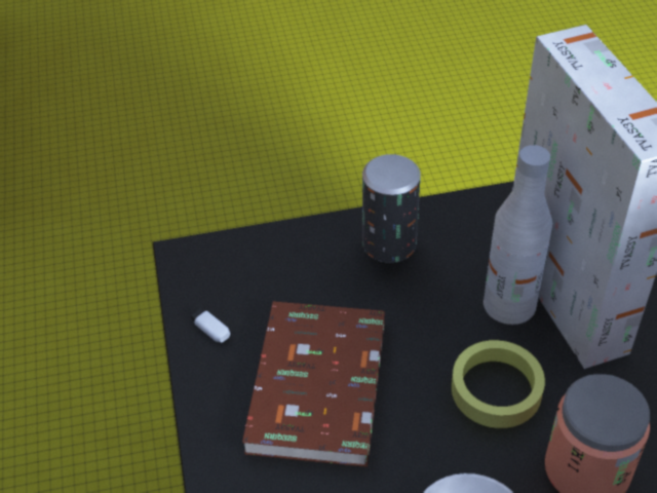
depth to pixel (316,172):
2.3 m.
the plug at (210,326) ↔ the box at (594,191) distance:
0.4 m.
viewer distance to the jar at (597,435):
0.9 m.
which farther the plug at (210,326) or pixel (0,430):
Pixel (0,430).
pixel (501,161) depth from viewpoint:
2.3 m.
camera depth of the box at (594,191):
1.0 m.
pixel (297,319) depth from viewpoint:
1.1 m.
camera-to-pixel (588,2) distance:
2.7 m.
